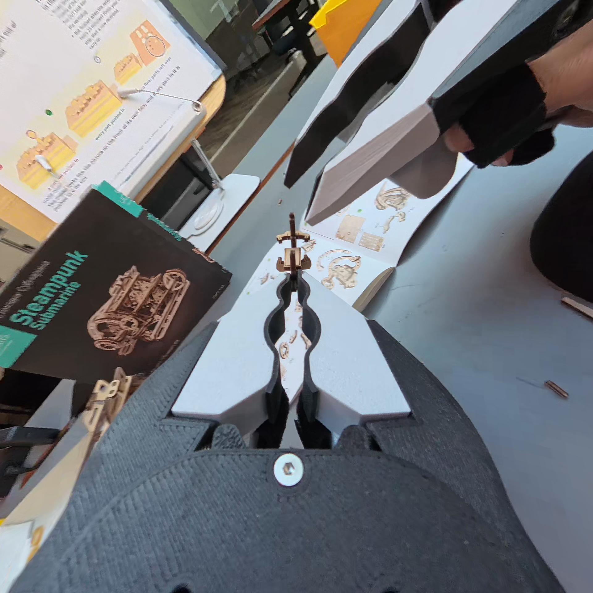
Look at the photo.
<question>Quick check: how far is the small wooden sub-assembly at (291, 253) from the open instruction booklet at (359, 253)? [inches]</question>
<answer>Looks like 4.5 in.</answer>
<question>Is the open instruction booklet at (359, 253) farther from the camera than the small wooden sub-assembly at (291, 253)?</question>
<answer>Yes.</answer>
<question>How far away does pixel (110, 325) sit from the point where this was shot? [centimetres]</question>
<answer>27.4 cm.</answer>
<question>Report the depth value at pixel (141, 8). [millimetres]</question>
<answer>Close to 307 mm.</answer>
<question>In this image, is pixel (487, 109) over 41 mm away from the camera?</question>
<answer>Yes.</answer>
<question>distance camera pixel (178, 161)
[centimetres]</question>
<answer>Roughly 112.6 cm.</answer>
